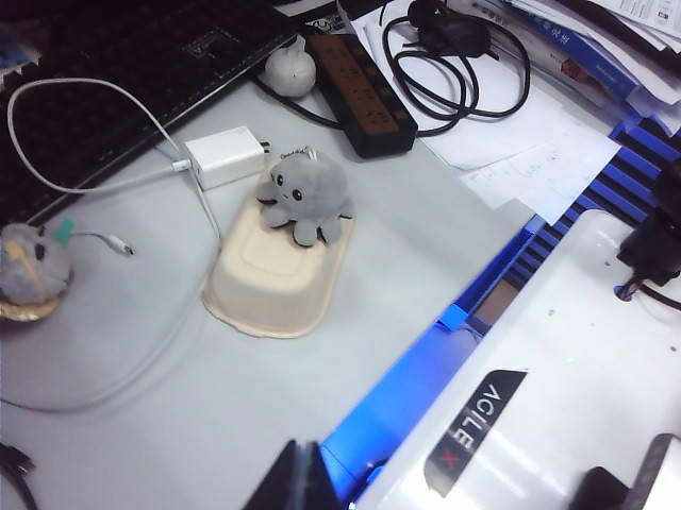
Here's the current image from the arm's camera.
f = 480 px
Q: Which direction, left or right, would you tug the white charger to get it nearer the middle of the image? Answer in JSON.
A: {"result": "right"}
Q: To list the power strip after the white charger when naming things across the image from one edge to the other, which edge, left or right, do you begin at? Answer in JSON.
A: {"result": "left"}
